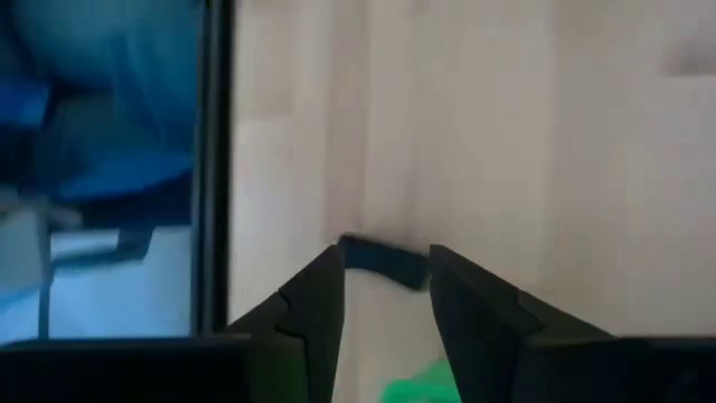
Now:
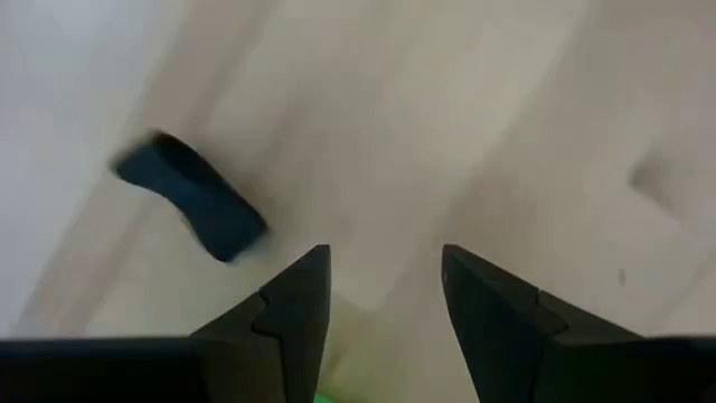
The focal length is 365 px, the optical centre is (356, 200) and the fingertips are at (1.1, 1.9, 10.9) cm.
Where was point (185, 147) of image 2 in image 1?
[357, 236]
